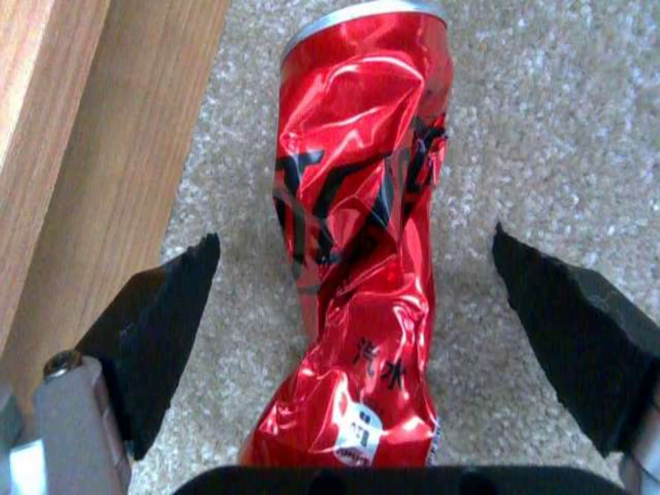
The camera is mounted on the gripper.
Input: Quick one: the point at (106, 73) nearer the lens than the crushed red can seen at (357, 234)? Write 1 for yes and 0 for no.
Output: 0
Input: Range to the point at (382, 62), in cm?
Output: Estimated at 9.1 cm.
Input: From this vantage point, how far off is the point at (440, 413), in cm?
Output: That's 12.1 cm.
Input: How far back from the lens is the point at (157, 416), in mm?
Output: Estimated at 84 mm.
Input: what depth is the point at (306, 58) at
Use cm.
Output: I'd say 9.5 cm.
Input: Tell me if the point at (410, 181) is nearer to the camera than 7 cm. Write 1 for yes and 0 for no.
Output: 0
